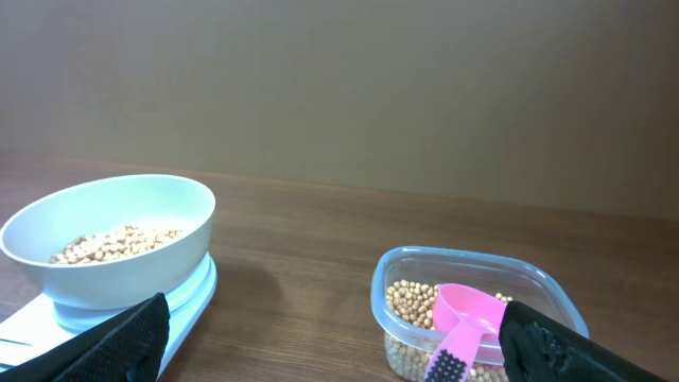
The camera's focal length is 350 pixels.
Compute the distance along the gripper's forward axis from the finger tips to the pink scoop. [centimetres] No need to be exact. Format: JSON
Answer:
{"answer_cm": 17}
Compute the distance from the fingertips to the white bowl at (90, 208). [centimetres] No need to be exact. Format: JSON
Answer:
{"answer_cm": 37}
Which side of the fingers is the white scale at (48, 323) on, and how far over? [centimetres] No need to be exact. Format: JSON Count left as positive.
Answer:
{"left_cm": 25}
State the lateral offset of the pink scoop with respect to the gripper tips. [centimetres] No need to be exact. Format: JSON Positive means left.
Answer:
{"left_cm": -12}
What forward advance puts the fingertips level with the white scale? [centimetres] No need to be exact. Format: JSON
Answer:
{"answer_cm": 15}
